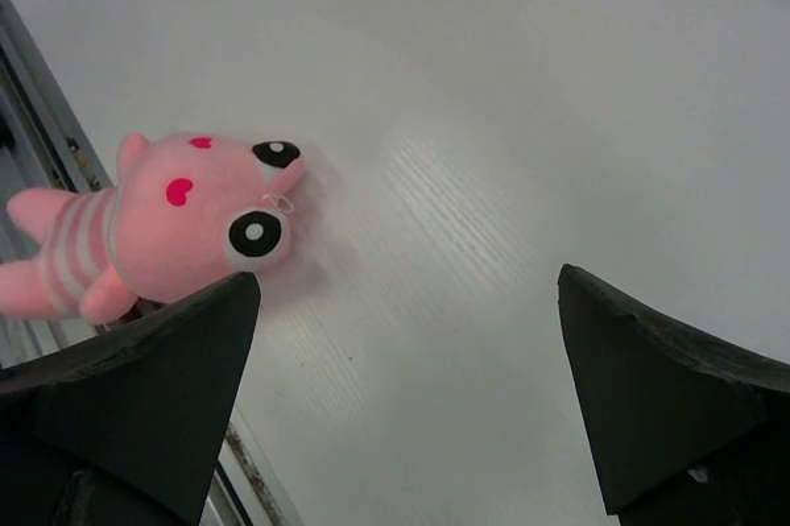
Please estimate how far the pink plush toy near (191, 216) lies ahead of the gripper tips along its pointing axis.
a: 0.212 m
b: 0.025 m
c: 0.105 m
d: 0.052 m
c: 0.105 m
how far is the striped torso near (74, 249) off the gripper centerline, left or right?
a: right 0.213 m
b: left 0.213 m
b: left 0.213 m
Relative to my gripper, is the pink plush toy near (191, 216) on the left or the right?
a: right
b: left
b: left
